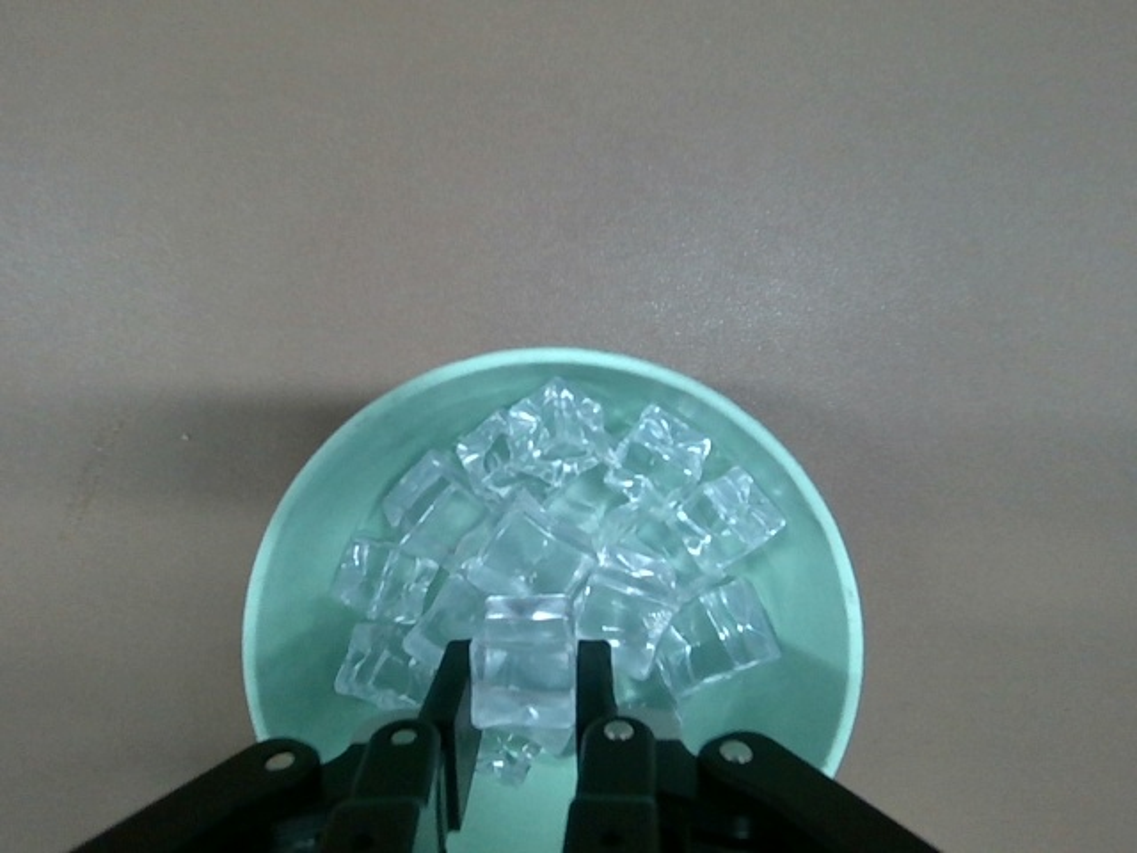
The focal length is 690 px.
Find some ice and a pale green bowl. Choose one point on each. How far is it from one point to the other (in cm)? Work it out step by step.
Ice: pixel (523, 649), depth ≈ 14.4 cm
Pale green bowl: pixel (800, 701), depth ≈ 15.7 cm
Difference in the image plane ≈ 6.5 cm
Depth difference = 15.7 - 14.4 = 1.3 cm
Total distance = √(difference in the image plane² + depth difference²) = √(6.5² + 1.3²) = 6.6 cm
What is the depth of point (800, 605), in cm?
16.0
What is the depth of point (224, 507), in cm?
20.0
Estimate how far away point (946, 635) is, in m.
0.200
